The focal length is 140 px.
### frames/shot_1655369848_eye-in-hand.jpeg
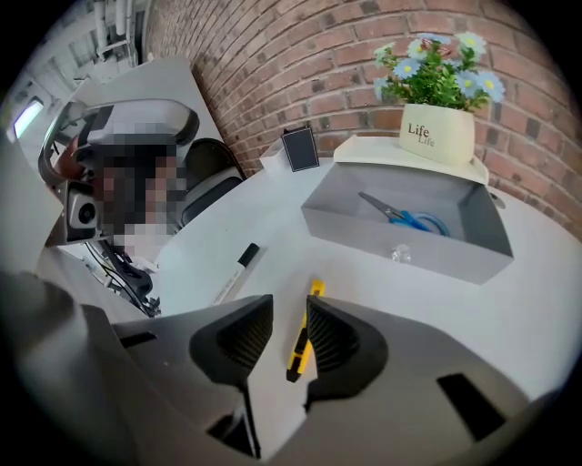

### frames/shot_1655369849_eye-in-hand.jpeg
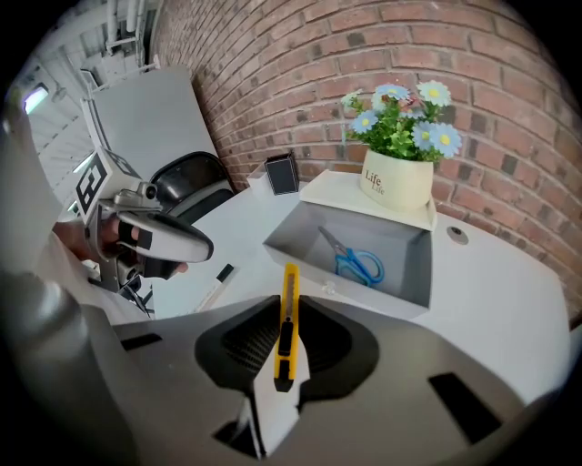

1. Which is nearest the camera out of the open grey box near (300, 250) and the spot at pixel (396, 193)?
The spot at pixel (396, 193)
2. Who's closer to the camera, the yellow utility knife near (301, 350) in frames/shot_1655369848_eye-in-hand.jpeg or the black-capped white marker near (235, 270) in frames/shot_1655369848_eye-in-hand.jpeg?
The yellow utility knife
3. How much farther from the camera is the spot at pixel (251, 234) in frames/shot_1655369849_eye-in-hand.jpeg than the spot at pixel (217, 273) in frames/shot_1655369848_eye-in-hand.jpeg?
132 mm
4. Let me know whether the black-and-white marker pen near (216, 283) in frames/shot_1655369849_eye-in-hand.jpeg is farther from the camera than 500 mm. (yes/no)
No
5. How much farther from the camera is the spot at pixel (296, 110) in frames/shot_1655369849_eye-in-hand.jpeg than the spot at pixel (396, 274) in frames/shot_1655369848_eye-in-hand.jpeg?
219 mm
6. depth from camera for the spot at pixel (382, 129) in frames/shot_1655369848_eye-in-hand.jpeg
273 mm
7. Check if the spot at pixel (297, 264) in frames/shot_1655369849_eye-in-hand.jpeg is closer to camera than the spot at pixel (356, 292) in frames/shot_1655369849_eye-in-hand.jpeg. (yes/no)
No
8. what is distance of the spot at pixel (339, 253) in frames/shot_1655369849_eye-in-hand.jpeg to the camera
229 mm
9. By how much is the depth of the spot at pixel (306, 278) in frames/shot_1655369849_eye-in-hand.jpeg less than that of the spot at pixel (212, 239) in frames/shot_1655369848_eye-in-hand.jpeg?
67 mm
